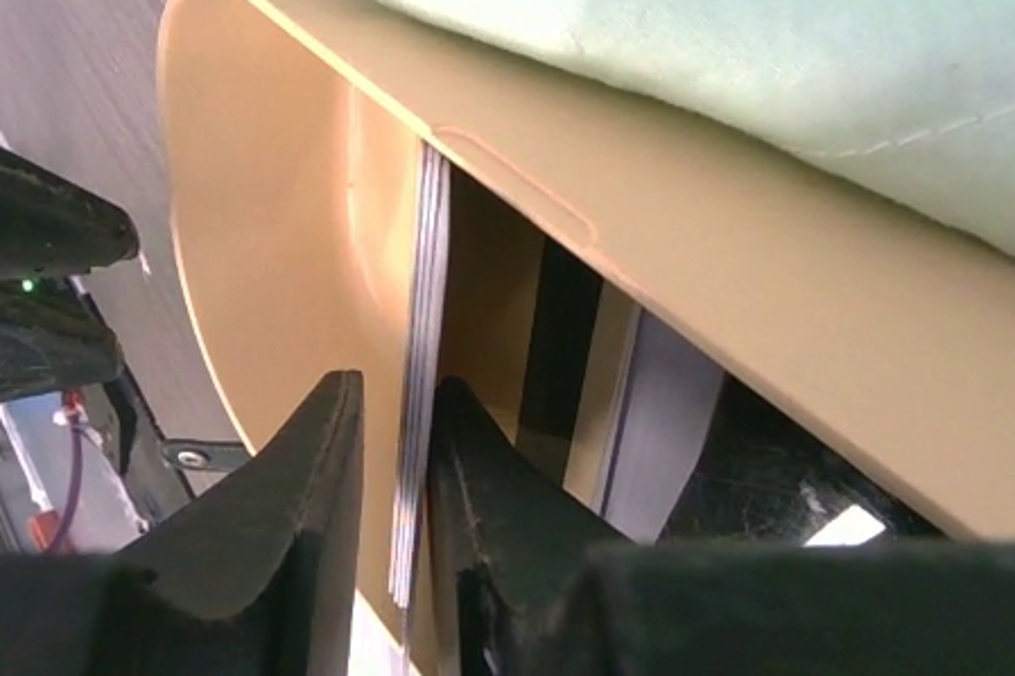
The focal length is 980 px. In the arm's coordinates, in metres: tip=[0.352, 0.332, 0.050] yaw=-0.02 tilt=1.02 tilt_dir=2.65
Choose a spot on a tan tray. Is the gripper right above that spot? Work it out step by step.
Tan tray: at (1009, 403)
Where the gripper would land: (560, 325)
Error right in the picture ~ 0.079 m
Error up in the picture ~ 0.041 m (measured in the arm's xy plane; from this camera angle, the point appears below the landing spot)
Picture right, in the arm's axes = (cos(yaw), sin(yaw)) = (cos(-0.02), sin(-0.02)) = (1.000, -0.020)
Picture up, in the arm's axes = (-sin(yaw), cos(yaw)) = (0.020, 1.000)
Move = error right * picture right + error up * picture up = 0.079 * (1.000, -0.020) + 0.041 * (0.020, 1.000) = (0.080, 0.039) m
Target = tip + move = (0.352, 0.332) + (0.080, 0.039) = (0.432, 0.371) m
Distance to move = sqrt(0.080**2 + 0.039**2) = 0.089 m
Lined up (within 0.02 m)? 0.089 >= 0.02, so no
